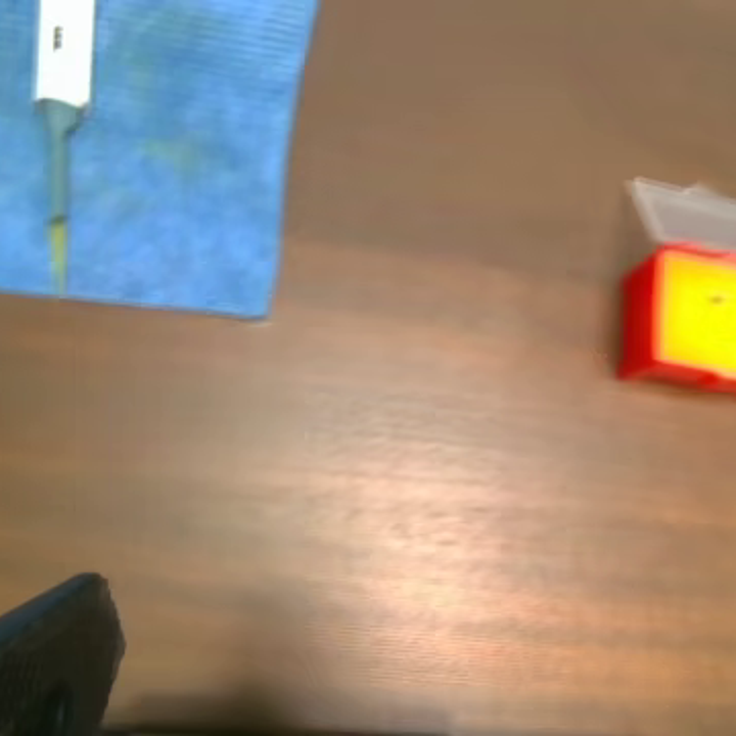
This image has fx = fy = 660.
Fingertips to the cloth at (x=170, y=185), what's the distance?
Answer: 0.428 m
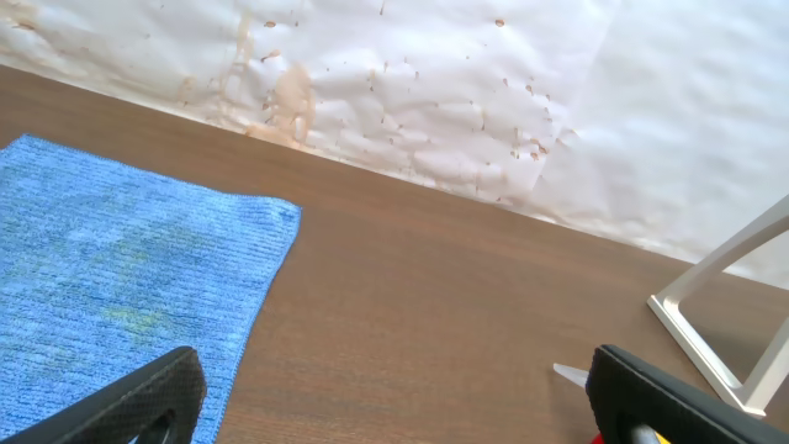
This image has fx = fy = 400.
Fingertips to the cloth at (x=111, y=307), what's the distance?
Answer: 0.270 m
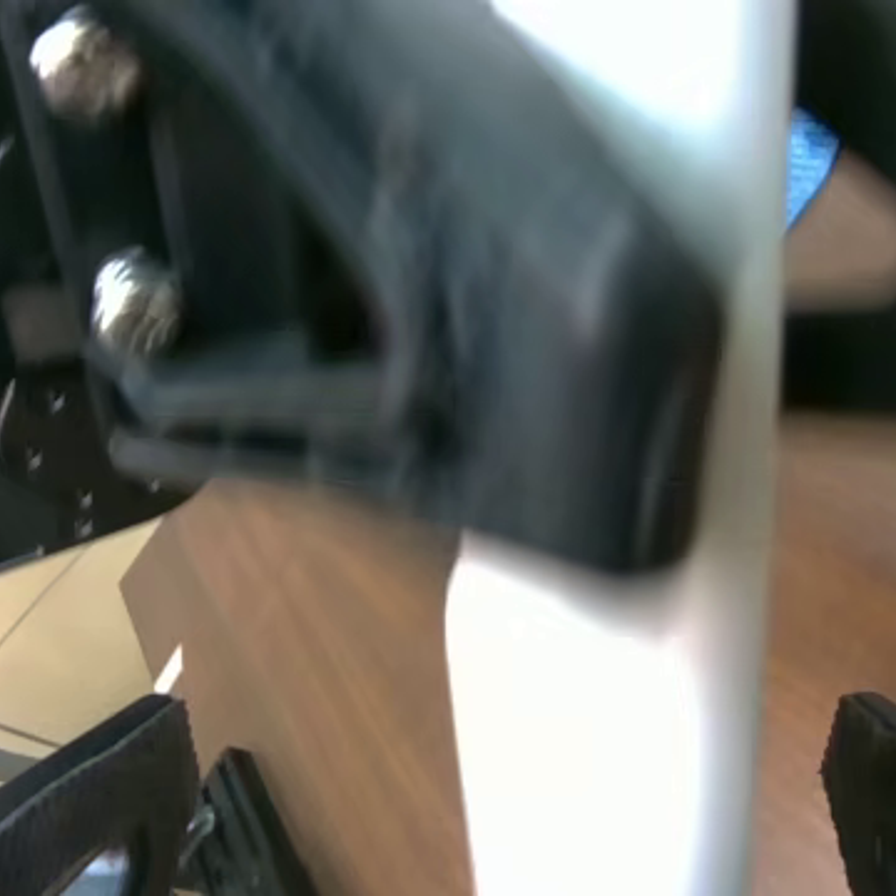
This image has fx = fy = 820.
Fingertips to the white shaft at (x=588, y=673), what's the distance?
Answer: 0.037 m
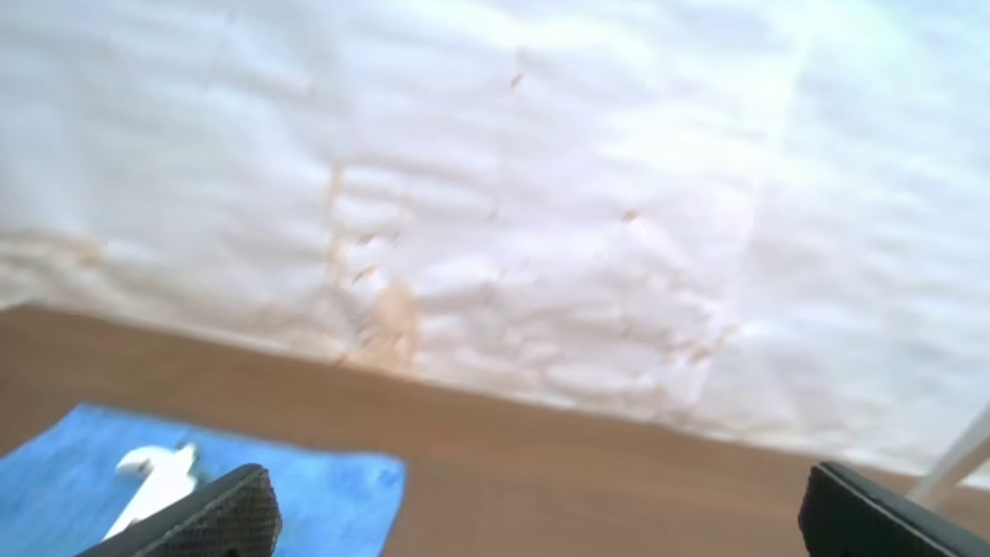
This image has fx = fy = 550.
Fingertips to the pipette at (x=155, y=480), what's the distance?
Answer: 0.423 m
